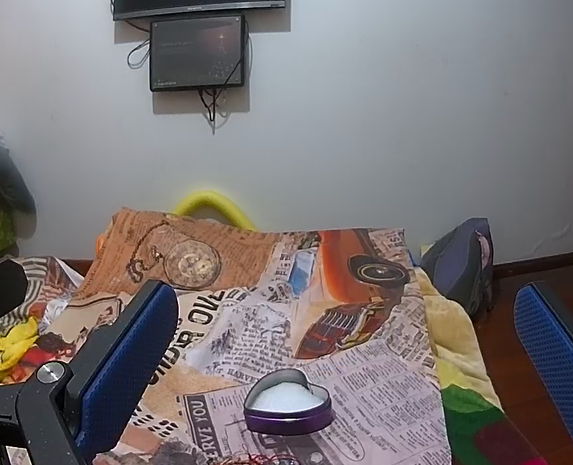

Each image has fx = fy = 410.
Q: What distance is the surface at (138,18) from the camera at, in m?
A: Roughly 1.42 meters
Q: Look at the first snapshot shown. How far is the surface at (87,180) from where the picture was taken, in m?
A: Roughly 1.69 meters
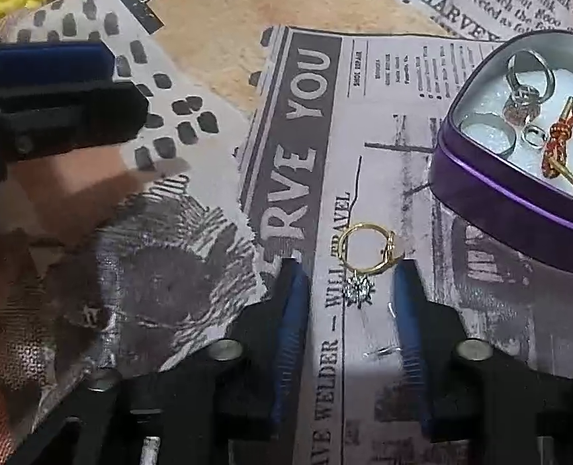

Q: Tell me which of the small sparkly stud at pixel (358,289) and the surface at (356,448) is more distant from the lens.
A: The small sparkly stud at pixel (358,289)
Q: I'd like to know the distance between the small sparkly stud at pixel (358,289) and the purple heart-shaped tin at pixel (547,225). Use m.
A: Roughly 0.06 meters
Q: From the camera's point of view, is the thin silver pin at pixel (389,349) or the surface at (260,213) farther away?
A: The surface at (260,213)
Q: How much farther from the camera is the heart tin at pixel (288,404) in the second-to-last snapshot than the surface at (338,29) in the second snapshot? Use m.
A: 0.28 meters
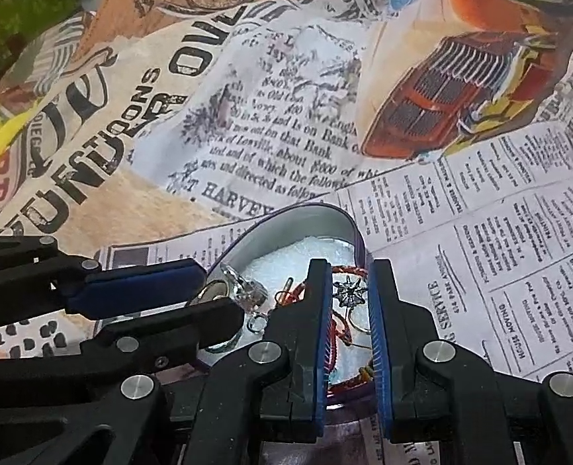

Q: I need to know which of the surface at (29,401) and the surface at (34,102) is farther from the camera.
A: The surface at (34,102)
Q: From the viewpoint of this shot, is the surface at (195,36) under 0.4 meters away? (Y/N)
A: Y
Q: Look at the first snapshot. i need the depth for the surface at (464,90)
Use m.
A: Roughly 1.57 meters
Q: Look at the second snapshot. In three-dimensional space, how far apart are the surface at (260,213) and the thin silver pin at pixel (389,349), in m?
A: Roughly 0.06 meters
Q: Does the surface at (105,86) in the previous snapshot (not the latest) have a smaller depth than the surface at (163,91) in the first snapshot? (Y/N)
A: Y
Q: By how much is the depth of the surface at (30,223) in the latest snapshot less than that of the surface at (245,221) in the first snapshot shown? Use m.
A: 1.50 meters
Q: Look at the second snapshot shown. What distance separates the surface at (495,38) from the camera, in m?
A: Roughly 0.17 meters
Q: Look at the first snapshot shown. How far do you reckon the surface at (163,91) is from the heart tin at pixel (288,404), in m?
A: Roughly 1.44 meters
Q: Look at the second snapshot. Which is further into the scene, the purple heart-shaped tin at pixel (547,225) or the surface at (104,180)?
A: The surface at (104,180)
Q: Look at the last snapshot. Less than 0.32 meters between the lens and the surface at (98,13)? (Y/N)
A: N
